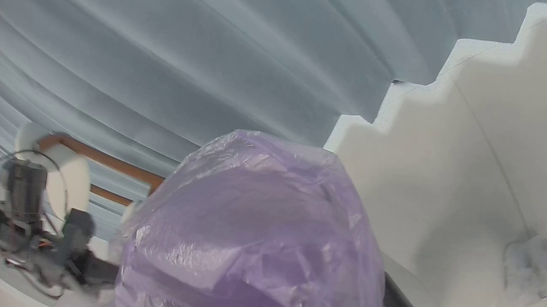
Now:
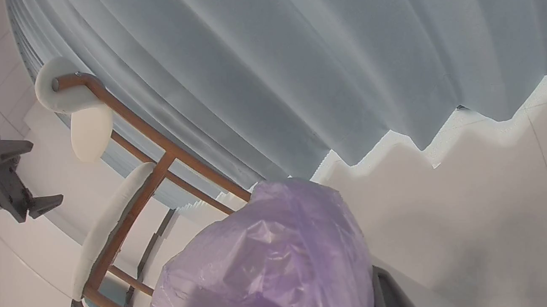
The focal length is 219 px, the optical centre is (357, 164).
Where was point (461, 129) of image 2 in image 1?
[400, 99]
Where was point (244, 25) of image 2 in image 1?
[200, 54]
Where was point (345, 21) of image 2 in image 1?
[287, 36]
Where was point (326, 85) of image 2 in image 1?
[280, 90]
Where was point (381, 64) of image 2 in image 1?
[322, 63]
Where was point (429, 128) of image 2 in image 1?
[373, 104]
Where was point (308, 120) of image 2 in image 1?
[272, 123]
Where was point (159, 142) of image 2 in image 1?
[142, 177]
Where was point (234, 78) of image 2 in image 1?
[197, 103]
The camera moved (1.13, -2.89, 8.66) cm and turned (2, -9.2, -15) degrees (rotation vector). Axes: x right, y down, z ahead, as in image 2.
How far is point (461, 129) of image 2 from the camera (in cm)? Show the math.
Match in image 1: (400, 99)
Lens distortion: too large to triangulate
Depth: about 44.3 cm
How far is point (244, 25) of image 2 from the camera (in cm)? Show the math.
Match in image 1: (200, 54)
Lens distortion: too large to triangulate
Depth: about 34.3 cm
